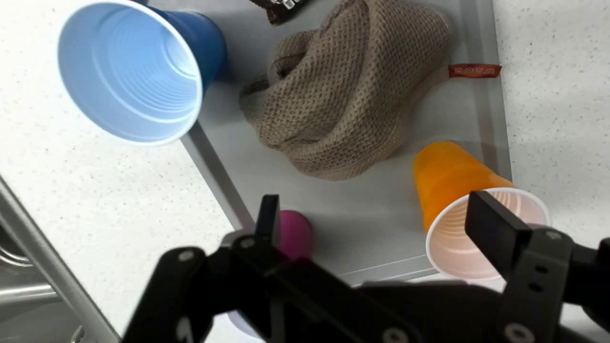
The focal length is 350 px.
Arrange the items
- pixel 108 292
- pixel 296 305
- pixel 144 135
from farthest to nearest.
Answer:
1. pixel 108 292
2. pixel 144 135
3. pixel 296 305

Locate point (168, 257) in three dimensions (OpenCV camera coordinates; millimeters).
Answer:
(-42, 27, 106)

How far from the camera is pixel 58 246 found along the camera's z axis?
45.5 centimetres

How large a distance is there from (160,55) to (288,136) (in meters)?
0.14

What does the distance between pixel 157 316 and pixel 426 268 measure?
16.08 inches

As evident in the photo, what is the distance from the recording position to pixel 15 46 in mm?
330

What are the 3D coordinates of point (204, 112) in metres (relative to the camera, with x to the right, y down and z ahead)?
(-0.105, -0.056, 0.352)

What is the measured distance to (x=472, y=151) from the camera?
1.166 ft

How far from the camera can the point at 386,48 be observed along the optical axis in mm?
244

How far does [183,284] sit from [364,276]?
1.277 ft

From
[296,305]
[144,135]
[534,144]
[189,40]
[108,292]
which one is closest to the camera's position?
[296,305]

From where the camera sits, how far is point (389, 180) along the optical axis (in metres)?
0.38

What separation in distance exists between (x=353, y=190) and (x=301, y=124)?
14.6cm

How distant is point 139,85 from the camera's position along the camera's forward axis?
27.8cm

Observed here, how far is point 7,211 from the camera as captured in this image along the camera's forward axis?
42.9cm

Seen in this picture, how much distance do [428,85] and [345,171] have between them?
0.367 feet

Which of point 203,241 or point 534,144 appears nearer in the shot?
point 534,144

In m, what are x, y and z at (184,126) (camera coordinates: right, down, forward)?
(-0.081, -0.027, 0.229)

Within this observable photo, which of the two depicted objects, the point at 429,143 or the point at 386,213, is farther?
the point at 386,213

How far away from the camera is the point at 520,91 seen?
1.088 feet

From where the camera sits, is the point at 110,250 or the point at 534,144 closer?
the point at 534,144

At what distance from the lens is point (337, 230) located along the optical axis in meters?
0.42

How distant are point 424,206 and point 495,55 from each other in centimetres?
14.5
